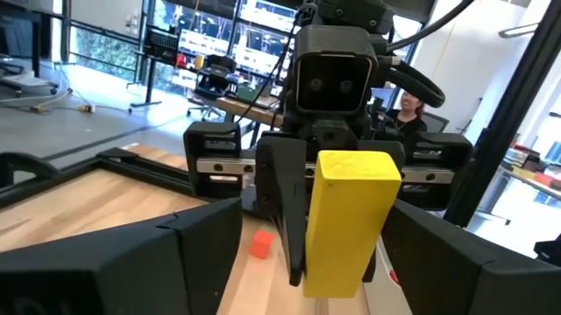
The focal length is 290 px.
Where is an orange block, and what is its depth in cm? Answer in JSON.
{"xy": [261, 243], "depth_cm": 47.2}
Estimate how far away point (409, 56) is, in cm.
381.7
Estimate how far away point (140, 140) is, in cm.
293.2
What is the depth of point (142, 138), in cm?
299.7
